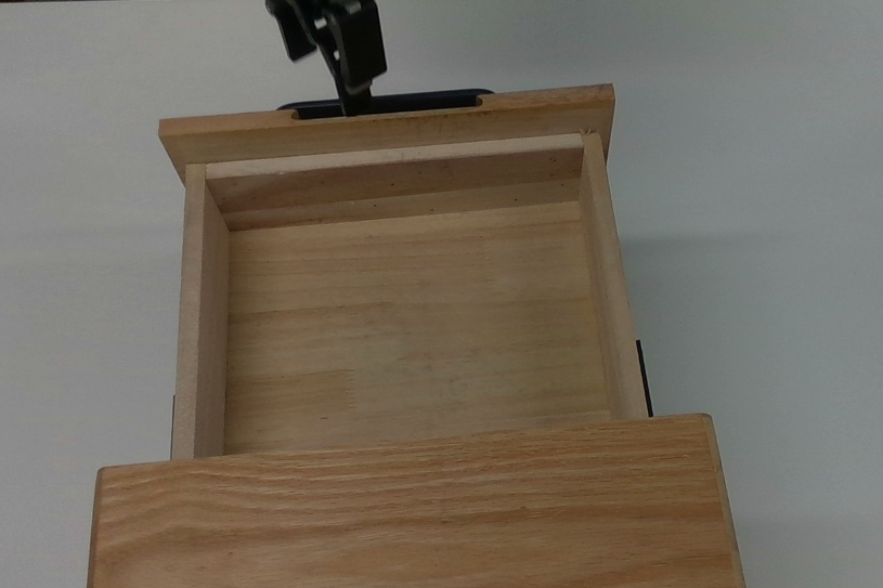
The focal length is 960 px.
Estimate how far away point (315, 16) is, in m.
0.615
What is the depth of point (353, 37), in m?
0.590
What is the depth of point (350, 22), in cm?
58.0
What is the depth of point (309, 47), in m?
0.705
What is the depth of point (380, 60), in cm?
61.8
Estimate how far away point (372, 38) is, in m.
0.600
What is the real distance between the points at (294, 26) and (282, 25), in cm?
0.9
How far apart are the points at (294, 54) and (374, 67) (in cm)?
11.2
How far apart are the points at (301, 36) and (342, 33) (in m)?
0.127
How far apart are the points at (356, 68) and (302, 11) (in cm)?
4.7
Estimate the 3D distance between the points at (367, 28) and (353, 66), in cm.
2.6
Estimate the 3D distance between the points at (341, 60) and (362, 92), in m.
0.042
